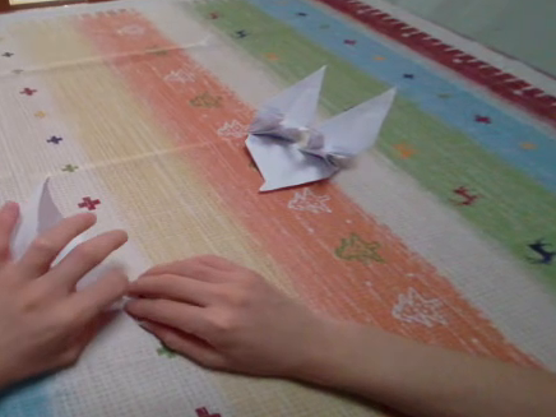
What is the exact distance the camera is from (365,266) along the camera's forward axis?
0.39 meters

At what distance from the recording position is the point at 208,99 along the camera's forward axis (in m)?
0.49

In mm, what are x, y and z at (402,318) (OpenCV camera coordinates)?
(85, 113, 367)

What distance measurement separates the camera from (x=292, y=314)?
0.910ft

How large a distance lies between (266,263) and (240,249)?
0.083 feet

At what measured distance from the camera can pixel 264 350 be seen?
252 mm

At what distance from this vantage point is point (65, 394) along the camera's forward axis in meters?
0.23

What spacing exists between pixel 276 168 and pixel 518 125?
1.065ft

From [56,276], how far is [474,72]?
2.219ft

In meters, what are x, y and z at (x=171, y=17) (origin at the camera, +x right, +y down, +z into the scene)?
(-0.158, -0.398, 0.623)

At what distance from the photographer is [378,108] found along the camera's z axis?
1.410 ft

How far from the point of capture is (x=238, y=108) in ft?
1.63

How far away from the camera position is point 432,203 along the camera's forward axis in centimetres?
47.0

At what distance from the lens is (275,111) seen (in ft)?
1.39

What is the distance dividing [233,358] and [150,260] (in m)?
0.12

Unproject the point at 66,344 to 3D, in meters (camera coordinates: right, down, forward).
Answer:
(-0.118, 0.109, 0.208)

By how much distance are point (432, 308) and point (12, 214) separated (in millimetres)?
332
